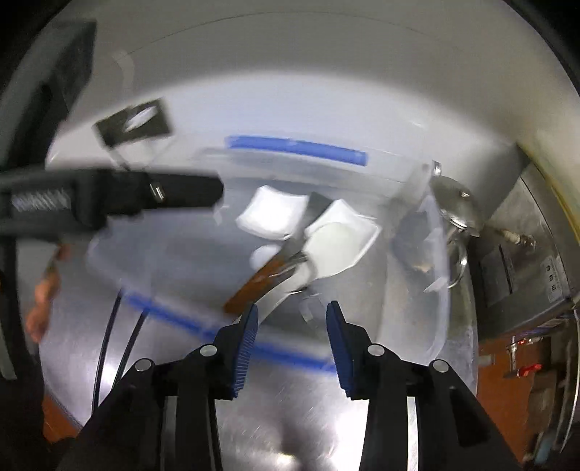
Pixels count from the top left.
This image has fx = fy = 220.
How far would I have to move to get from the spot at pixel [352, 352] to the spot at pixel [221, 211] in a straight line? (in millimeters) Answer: Roughly 286 mm.
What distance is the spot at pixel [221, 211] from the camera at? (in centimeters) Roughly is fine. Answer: Depth: 32 cm.
